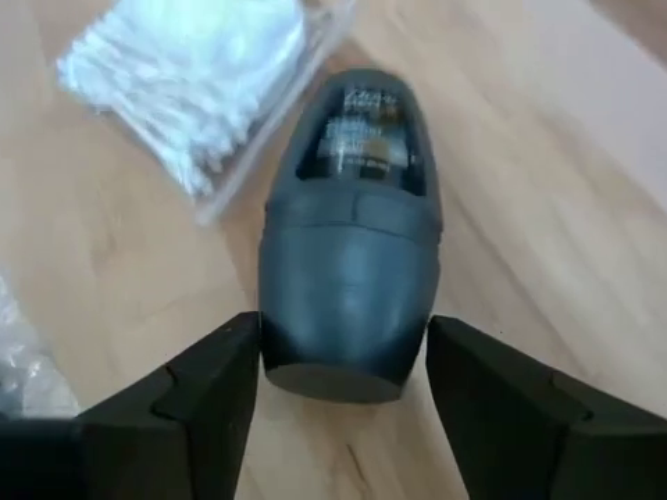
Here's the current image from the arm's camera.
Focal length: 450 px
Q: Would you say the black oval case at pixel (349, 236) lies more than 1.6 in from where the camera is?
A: Yes.
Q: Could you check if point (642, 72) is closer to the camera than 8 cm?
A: No.
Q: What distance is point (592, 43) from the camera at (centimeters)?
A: It's about 18.4 cm away.
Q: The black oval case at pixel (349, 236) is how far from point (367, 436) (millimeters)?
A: Looks like 58 mm.
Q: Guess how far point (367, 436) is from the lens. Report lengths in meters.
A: It's roughly 0.123 m from the lens.
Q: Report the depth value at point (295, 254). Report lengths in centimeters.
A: It's 10.1 cm away.
